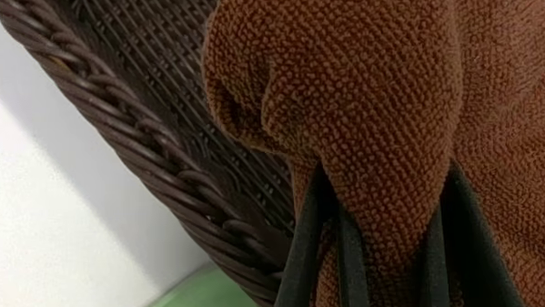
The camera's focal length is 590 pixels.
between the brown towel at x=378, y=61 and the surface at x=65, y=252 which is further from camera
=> The surface at x=65, y=252.
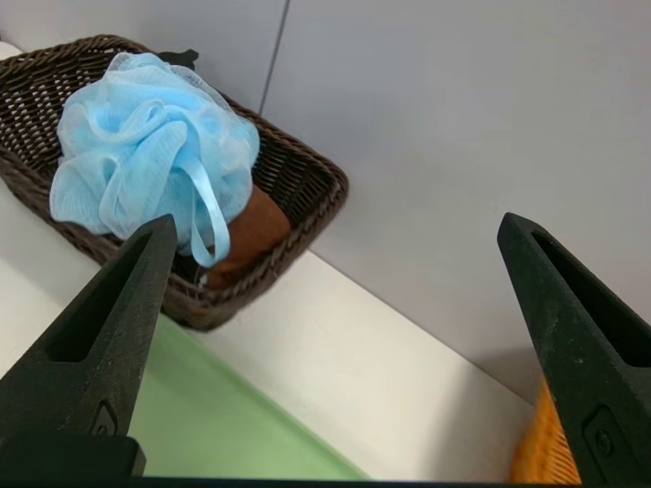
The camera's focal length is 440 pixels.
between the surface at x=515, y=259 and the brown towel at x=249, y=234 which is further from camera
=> The brown towel at x=249, y=234.
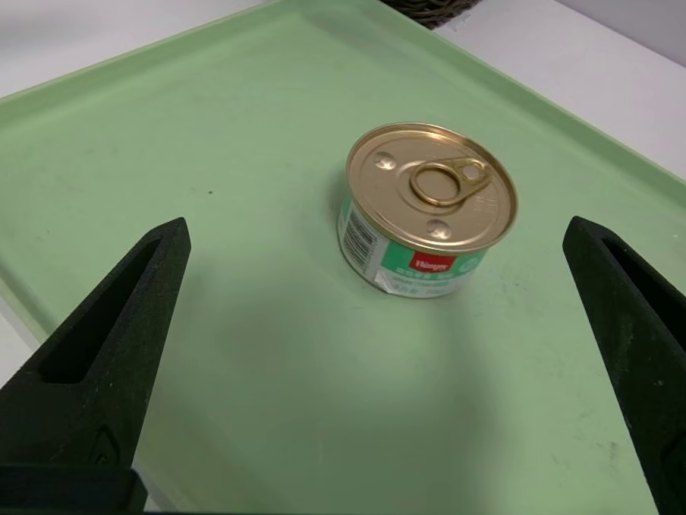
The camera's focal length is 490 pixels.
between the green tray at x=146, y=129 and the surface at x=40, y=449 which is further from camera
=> The green tray at x=146, y=129.
